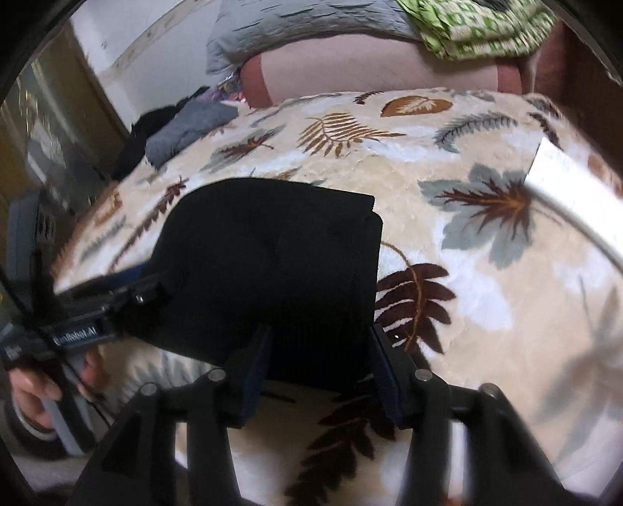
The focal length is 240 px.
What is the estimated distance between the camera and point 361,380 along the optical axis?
13.1cm

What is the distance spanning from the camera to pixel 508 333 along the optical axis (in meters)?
0.12

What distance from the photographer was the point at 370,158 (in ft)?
0.80

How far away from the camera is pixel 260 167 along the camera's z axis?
0.997 feet

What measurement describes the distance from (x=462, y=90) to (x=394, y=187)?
17.36 inches

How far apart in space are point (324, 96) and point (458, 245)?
0.49 m

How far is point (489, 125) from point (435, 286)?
1.046 ft

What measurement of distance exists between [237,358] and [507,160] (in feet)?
1.10

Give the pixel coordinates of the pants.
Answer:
(273, 272)

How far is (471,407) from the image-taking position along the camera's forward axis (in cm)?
6.1

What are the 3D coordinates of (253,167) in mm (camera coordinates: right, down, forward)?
(-90, -141, 309)

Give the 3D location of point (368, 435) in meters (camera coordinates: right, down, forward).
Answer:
(0.029, 0.097, 0.112)

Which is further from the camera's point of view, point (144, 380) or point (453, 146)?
point (453, 146)

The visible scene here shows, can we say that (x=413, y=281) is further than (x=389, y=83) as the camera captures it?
No

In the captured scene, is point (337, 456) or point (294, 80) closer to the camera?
point (337, 456)

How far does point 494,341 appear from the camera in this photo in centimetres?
11.9

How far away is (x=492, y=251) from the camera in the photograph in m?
0.15

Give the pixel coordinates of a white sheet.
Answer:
[576, 187]

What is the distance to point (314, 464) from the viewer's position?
0.11 metres
